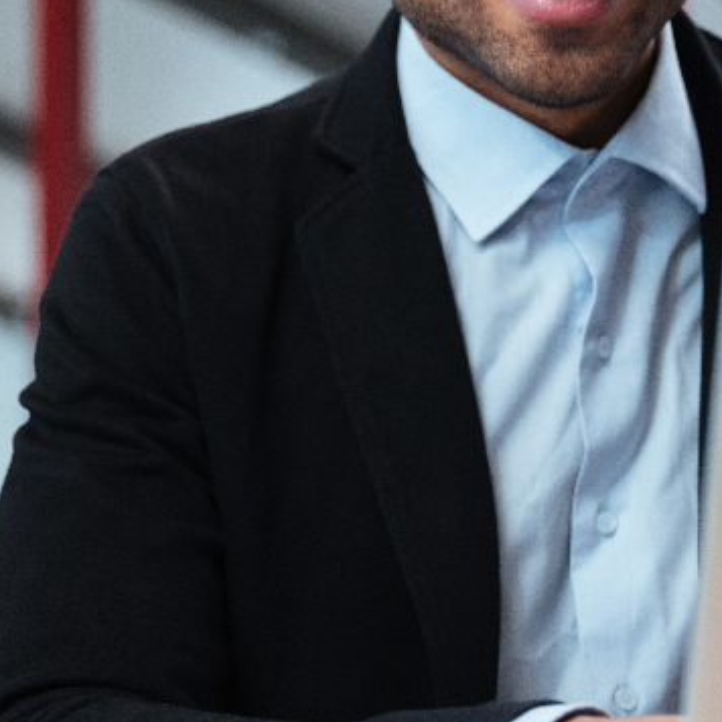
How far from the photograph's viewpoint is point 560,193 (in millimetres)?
1233

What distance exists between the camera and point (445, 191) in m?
1.23

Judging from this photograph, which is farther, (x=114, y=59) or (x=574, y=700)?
(x=114, y=59)

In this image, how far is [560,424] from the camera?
1.19 metres

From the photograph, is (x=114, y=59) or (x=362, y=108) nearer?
(x=362, y=108)

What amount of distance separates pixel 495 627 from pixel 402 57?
364 millimetres

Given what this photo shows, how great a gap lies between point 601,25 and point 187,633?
0.40 m

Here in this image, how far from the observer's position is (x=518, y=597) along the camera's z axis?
116cm

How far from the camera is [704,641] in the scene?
561mm

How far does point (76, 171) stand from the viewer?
5.45 metres

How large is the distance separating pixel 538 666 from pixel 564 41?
0.34 meters

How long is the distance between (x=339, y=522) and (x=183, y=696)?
0.15 meters

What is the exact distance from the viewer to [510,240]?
1231 mm

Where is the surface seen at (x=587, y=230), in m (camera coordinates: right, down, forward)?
(0.13, -0.08, 1.23)

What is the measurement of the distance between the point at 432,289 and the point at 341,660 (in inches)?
8.3

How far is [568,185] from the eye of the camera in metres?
1.23

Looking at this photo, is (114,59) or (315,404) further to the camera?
(114,59)

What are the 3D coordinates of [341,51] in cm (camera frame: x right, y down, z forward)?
(-7, -104, 711)

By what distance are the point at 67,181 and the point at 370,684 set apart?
4373 millimetres

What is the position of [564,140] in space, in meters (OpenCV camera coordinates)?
(0.12, -0.13, 1.25)

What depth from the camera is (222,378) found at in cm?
117
